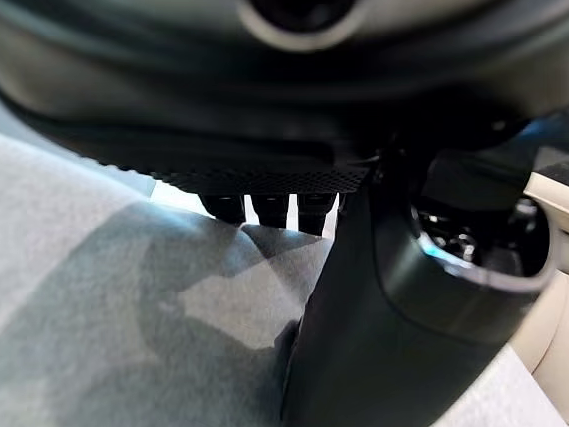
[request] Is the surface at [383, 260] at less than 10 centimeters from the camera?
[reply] Yes.
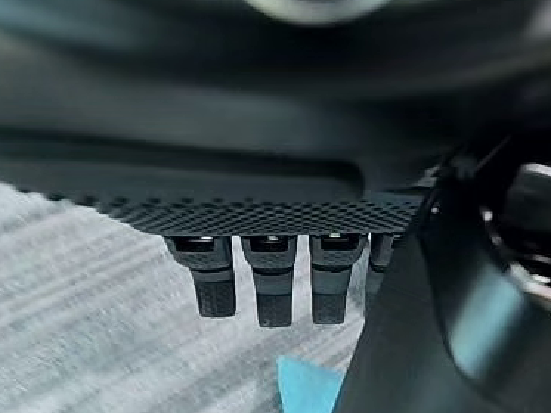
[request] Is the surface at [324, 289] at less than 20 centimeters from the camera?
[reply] Yes.
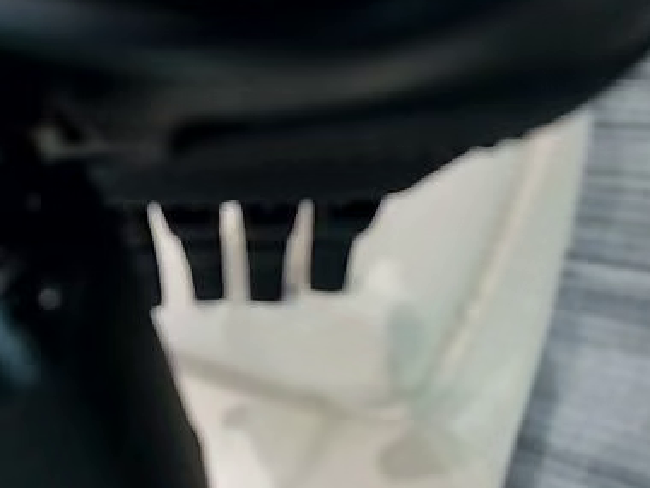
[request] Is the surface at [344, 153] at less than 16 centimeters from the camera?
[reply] Yes.
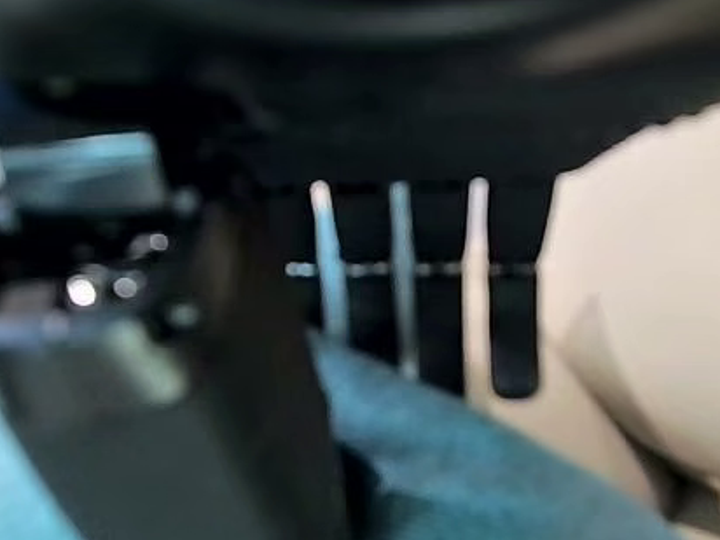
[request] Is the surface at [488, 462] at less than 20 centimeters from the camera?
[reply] Yes.
